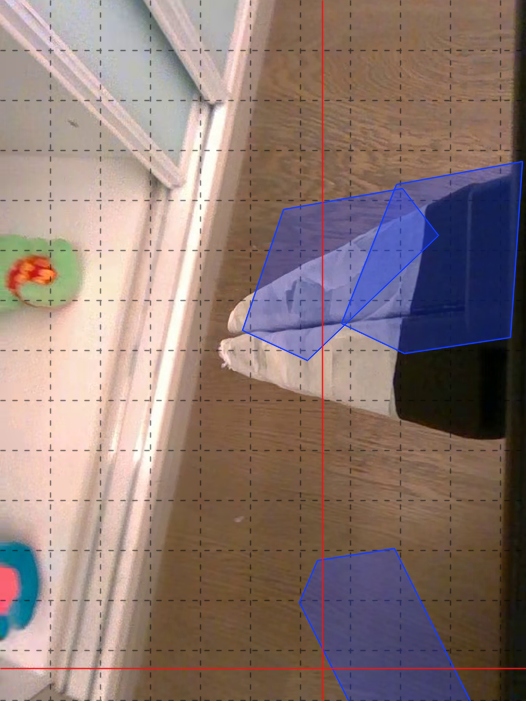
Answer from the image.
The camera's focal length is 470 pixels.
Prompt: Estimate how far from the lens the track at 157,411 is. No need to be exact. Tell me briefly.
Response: Along the camera's viewing axis, the track at 157,411 is 0.66m out.

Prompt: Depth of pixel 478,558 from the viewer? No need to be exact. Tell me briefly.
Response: In camera coordinates, pixel 478,558 has a depth of 0.59m.

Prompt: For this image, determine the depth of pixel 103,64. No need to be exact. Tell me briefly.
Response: Pixel 103,64 appears at a camera distance of 0.51m.

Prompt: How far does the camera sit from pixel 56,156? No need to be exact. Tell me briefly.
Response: The depth of pixel 56,156 is 0.76m.

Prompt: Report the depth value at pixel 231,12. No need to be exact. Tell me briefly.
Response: The estimated depth of pixel 231,12 from the camera is 0.68m.

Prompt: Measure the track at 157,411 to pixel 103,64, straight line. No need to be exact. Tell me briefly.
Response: The distance from the track at 157,411 to pixel 103,64 is 0.42m.

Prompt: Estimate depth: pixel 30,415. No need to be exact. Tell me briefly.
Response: The distance from the camera to pixel 30,415 is 0.71m.

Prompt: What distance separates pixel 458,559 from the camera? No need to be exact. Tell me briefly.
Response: Pixel 458,559 has a depth from the camera of 0.60m.

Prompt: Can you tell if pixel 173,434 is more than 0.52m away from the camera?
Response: yes

